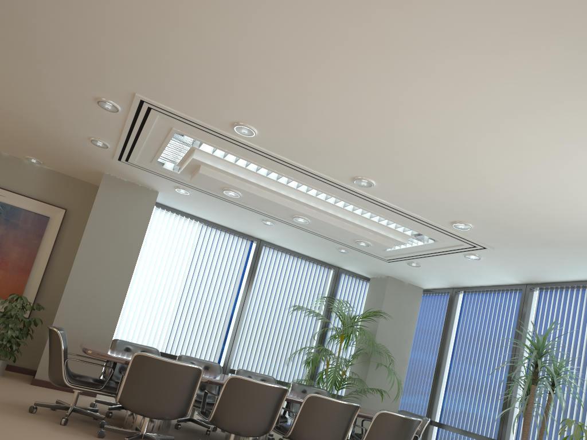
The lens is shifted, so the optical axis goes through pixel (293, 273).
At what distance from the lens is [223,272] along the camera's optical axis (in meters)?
8.63

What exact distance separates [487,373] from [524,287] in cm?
143

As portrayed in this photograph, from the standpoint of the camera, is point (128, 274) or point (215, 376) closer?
point (215, 376)

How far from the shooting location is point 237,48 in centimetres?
347

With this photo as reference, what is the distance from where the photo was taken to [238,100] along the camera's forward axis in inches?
164

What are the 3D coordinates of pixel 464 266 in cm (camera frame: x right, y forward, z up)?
(247, 729, 10)

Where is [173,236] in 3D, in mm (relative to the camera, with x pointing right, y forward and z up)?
(-1953, 8259, 602)

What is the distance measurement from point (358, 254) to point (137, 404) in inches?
182

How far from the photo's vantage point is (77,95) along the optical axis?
16.0 ft

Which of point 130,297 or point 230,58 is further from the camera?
point 130,297

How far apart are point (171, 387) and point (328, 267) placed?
527 centimetres

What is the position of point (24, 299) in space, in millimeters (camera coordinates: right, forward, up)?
(-3622, 6803, -352)

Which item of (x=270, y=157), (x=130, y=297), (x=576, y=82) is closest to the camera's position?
(x=576, y=82)

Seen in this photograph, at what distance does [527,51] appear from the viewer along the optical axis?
111 inches

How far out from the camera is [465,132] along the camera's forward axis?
379 centimetres

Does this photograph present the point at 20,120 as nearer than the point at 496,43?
No

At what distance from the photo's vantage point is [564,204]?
4553 mm

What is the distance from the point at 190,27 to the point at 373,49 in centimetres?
123

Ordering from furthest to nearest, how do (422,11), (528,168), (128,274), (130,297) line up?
(130,297), (128,274), (528,168), (422,11)

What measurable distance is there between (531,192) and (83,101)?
431cm

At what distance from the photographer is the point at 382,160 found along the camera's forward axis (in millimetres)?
4598

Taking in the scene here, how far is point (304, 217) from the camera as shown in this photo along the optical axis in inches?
246

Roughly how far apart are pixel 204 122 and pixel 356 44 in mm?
2049
